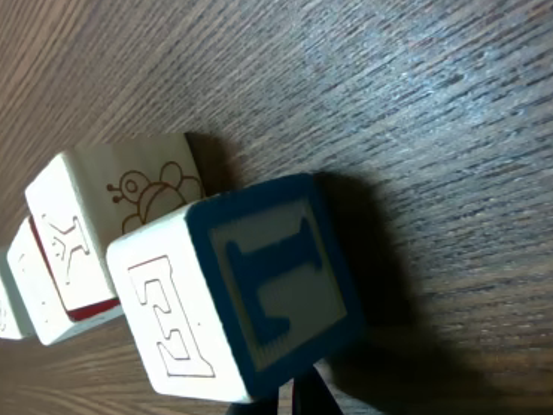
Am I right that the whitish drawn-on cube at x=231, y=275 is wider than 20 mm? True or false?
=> True
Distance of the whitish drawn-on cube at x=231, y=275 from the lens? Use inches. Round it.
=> 3 in
